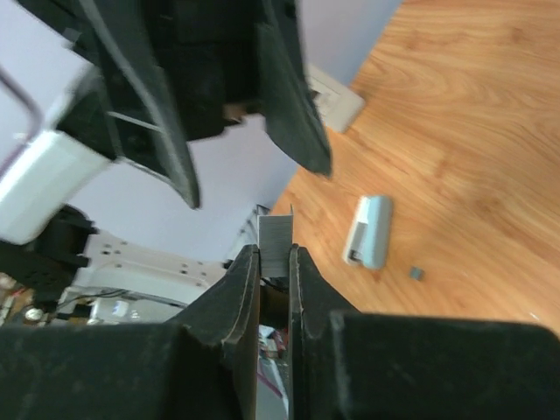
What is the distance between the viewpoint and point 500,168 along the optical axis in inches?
16.68

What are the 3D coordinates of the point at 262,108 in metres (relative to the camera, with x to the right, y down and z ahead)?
(-0.010, -0.057, 0.208)

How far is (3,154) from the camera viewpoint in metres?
0.668

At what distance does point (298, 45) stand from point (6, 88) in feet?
2.177

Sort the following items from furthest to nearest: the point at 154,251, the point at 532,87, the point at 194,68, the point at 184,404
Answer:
1. the point at 154,251
2. the point at 532,87
3. the point at 194,68
4. the point at 184,404

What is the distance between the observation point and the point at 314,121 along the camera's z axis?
0.157 meters

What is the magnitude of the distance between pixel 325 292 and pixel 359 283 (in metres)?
0.465

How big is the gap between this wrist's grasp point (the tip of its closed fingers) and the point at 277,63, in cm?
8.8

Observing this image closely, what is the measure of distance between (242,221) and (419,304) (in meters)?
0.526

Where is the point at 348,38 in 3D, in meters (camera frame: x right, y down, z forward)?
(0.137, -0.343, 0.750)

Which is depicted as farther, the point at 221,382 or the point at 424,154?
the point at 424,154

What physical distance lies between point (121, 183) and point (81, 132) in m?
0.498

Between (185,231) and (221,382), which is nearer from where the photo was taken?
(221,382)

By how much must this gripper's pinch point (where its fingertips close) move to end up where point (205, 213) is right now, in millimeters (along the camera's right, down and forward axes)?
(-163, -8, 710)

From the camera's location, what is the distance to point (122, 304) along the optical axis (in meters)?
0.804

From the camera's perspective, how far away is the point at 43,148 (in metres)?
0.309

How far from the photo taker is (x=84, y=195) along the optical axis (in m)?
0.752

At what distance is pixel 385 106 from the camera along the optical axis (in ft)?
2.059

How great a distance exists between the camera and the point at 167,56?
0.182m

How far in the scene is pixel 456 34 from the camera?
54.8cm

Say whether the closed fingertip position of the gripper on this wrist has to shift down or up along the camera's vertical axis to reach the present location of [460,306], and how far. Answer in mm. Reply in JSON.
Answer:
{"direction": "down", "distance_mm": 87}

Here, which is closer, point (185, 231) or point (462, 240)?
point (462, 240)

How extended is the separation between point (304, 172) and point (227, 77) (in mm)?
573

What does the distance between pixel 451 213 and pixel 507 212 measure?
66 mm

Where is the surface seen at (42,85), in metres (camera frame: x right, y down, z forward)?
(-0.410, -0.215, 0.632)

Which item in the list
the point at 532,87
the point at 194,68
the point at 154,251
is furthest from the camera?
the point at 154,251

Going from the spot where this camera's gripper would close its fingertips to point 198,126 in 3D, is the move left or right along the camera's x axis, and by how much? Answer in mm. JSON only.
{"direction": "left", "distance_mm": 35}
